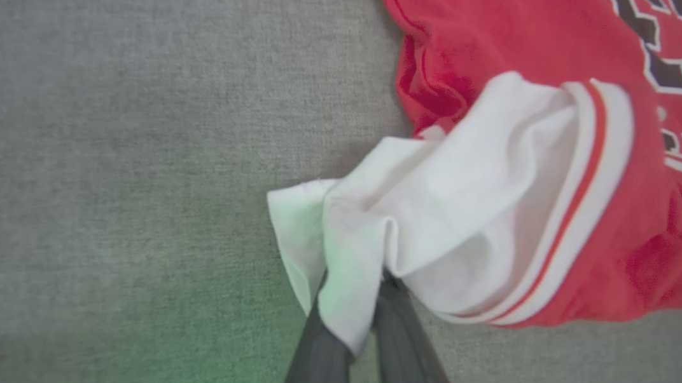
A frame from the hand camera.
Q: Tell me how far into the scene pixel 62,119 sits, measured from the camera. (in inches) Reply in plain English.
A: In this image, the depth of pixel 62,119 is roughly 4.0 in.
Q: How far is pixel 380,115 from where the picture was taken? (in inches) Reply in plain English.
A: The distance between the lens and pixel 380,115 is 4.7 in.
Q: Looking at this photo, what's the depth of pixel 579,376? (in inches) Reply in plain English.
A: The range from the camera to pixel 579,376 is 4.4 in.
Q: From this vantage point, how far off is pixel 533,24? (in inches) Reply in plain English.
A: From the lens, pixel 533,24 is about 5.5 in away.
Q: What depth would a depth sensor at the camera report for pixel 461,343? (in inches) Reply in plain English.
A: The range from the camera to pixel 461,343 is 4.4 in.
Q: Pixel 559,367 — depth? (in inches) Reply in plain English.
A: The distance between the lens and pixel 559,367 is 4.4 in.
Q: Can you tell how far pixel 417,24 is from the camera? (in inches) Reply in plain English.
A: The range from the camera to pixel 417,24 is 4.8 in.
